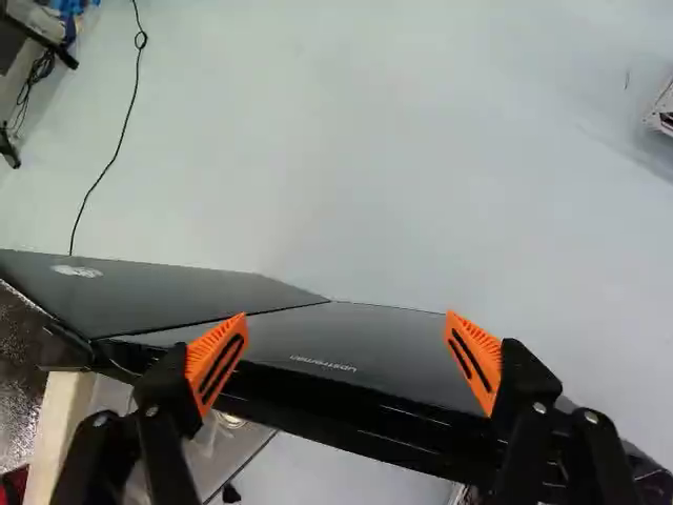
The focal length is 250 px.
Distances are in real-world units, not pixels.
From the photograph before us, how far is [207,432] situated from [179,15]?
2.252 m

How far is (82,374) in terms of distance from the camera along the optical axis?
10.34 inches

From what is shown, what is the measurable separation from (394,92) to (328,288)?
87.6cm

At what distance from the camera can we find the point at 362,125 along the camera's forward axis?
3.546ft

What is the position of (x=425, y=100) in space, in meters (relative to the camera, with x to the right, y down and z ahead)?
(0.322, -0.661, 1.016)

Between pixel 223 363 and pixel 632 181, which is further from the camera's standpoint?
pixel 632 181

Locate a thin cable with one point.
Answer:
[113,159]

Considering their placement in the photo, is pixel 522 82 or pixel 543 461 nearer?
pixel 543 461

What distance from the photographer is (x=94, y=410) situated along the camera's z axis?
278 millimetres

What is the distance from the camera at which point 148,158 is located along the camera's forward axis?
143.7cm

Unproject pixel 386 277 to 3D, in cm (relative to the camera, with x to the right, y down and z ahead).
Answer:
(15.8, 5.5, 98.6)

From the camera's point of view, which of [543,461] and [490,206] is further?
[490,206]

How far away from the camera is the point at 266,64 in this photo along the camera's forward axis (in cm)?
126.4

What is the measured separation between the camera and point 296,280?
1.102 metres

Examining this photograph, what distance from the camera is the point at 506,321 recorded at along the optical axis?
86.3 cm

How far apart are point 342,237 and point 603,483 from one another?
1.000 meters

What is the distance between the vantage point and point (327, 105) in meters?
1.141

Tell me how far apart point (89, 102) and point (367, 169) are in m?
2.088
